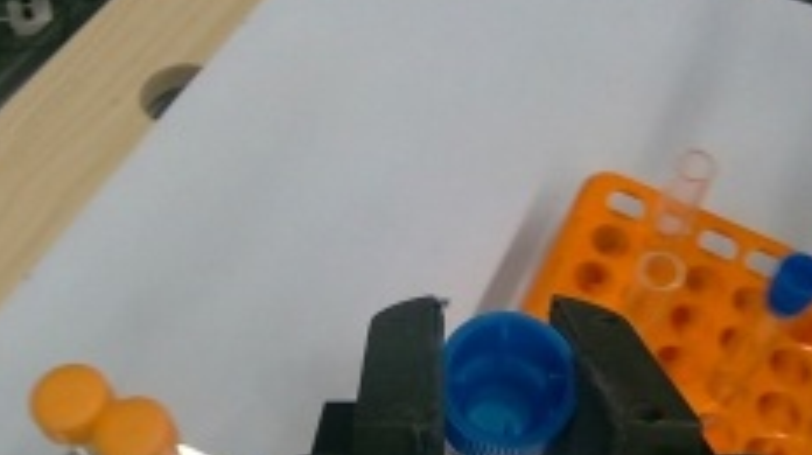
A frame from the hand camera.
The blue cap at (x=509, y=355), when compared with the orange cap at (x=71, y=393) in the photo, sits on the right.
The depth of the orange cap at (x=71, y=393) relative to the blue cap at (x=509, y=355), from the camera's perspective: farther.
